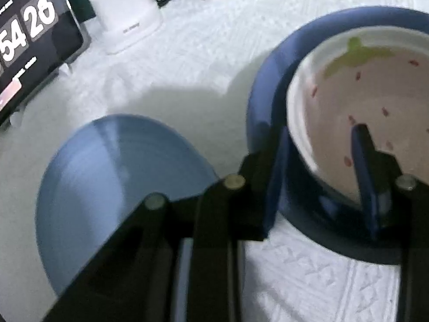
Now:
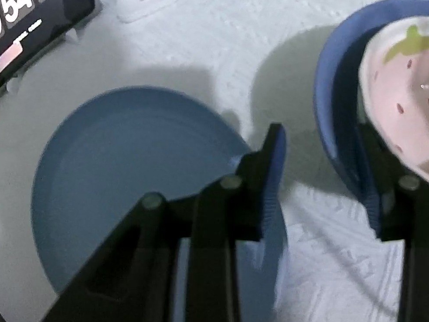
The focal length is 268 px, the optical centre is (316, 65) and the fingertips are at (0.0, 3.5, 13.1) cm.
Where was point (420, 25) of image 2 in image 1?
[363, 36]
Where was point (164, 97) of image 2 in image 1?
[142, 124]
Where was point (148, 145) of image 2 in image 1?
[131, 167]
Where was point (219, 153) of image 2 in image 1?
[187, 175]
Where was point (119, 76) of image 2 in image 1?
[105, 105]
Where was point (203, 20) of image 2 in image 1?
[179, 46]
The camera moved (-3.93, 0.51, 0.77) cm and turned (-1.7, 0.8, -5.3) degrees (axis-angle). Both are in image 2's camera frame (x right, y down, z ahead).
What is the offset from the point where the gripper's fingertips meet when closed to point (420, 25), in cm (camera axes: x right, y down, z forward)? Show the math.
Match in image 1: (363, 36)
Lens distortion: too large to triangulate
Depth by eye ≈ 16.7 cm
Right of the camera ≈ 6.9 cm
Down from the camera ≈ -2.7 cm
Offset = (right, down, depth) - fingertips = (6.9, -2.7, 16.7) - (0.0, 3.5, 13.1) = (6.9, -6.2, 3.6) cm
Between the fingers? no
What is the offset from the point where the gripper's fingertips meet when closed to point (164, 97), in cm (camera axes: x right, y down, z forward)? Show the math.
Match in image 1: (142, 124)
Lens distortion: too large to triangulate
Depth by eye ≈ 16.6 cm
Right of the camera ≈ -10.7 cm
Down from the camera ≈ 2.3 cm
Offset = (right, down, depth) - fingertips = (-10.7, 2.3, 16.6) - (0.0, 3.5, 13.1) = (-10.7, -1.2, 3.5) cm
Between the fingers? no
